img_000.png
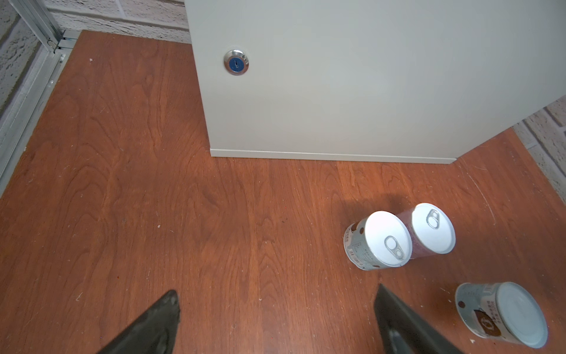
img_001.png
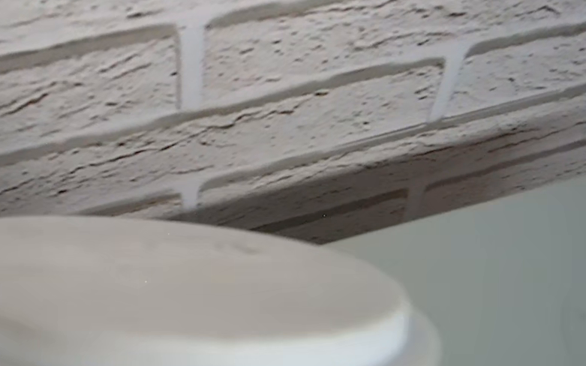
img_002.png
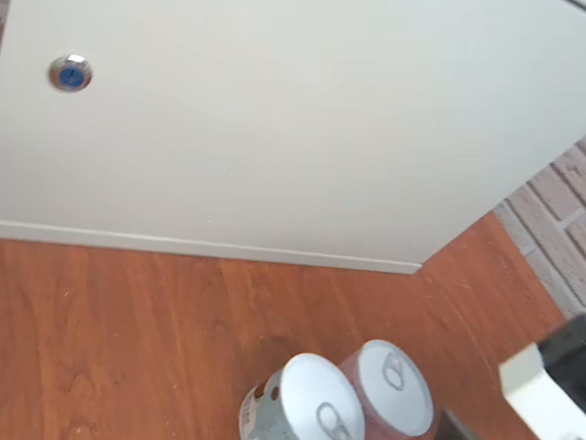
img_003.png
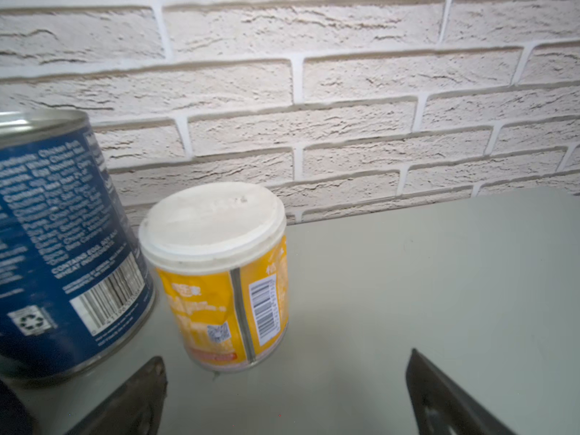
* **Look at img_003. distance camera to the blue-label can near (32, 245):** 3.8 in
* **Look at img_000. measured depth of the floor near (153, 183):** 12.6 in
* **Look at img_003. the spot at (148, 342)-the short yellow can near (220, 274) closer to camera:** The short yellow can near (220, 274)
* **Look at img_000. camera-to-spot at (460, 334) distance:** 12.3 in
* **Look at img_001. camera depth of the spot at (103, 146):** 10.2 in
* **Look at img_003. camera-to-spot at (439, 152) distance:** 15.0 in
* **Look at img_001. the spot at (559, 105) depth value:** 17.1 in
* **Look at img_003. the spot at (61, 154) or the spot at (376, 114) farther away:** The spot at (376, 114)
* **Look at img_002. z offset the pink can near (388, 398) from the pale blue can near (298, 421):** 2.8 in
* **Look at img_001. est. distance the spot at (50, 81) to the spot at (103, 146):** 1.8 in
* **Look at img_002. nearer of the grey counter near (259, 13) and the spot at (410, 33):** The grey counter near (259, 13)
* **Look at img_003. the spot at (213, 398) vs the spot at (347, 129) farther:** The spot at (347, 129)
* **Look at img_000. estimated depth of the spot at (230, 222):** 12.5 in
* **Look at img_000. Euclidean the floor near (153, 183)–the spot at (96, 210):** 3.1 in
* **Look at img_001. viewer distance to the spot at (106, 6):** 8.8 in
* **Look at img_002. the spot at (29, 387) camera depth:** 13.1 in
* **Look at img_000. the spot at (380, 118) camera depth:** 12.2 in
